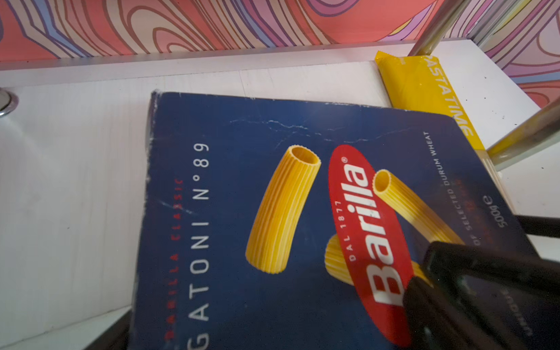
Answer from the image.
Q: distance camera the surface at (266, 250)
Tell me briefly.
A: Roughly 90 mm from the viewpoint.
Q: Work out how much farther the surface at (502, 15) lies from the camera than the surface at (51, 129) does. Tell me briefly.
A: Approximately 294 mm.
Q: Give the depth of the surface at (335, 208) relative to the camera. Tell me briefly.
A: About 107 mm.
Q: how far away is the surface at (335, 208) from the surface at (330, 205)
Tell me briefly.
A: Just about 3 mm.
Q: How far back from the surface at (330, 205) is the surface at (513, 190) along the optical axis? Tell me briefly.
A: Just about 223 mm.
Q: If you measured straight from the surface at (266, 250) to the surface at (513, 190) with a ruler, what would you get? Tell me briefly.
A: Roughly 432 mm.
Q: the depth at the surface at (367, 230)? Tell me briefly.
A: Roughly 106 mm from the viewpoint.
